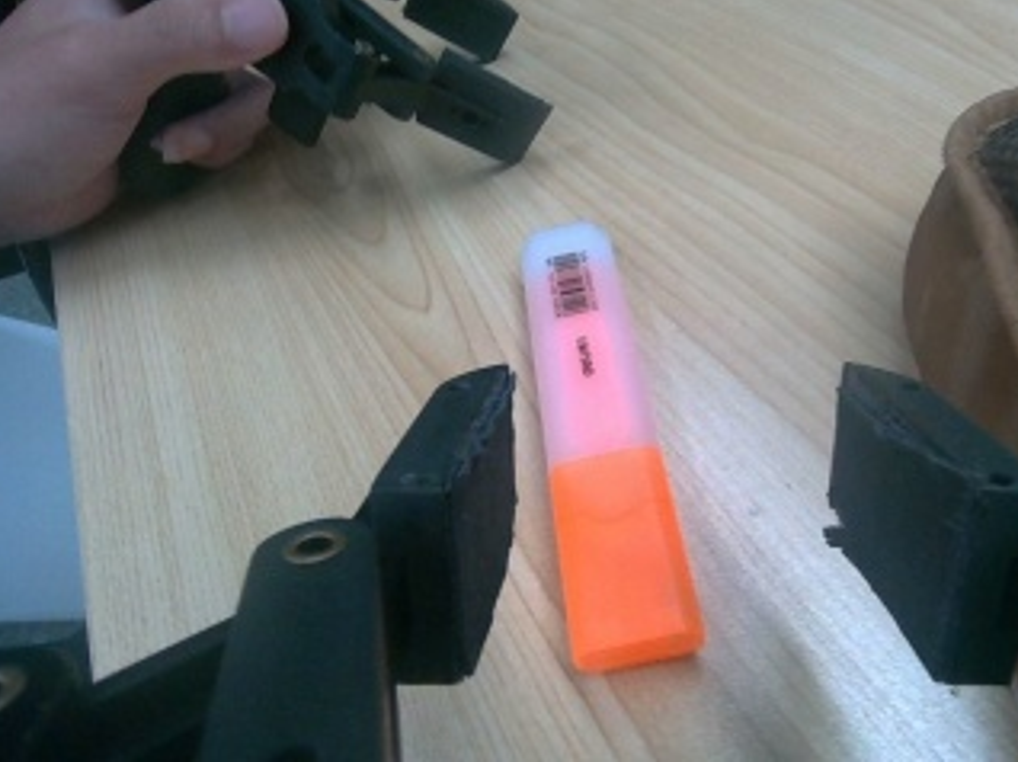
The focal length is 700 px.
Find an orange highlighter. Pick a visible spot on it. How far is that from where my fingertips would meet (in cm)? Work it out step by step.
Where the fingertips would meet: at (671, 417), depth ≈ 11.2 cm
Orange highlighter: at (635, 619), depth ≈ 12.5 cm
Ahead = object depth - fingertip depth = 12.5 - 11.2 = 1.3 cm
Right of the fingertips ≈ -0.5 cm
Down from the fingertips ≈ 3.7 cm
Straight-line distance = √(ahead² + right² + down²) = √(1.3² + (-0.5)² + 3.7²) = 4.0 cm
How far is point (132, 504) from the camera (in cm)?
17.1
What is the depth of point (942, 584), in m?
0.07
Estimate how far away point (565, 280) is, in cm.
18.0
